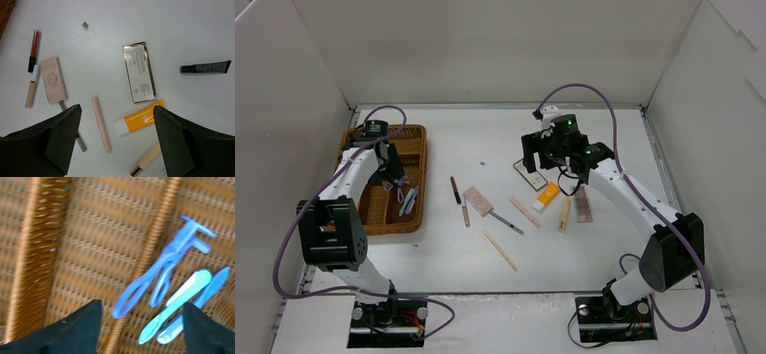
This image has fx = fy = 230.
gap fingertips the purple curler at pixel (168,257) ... 4.6cm.
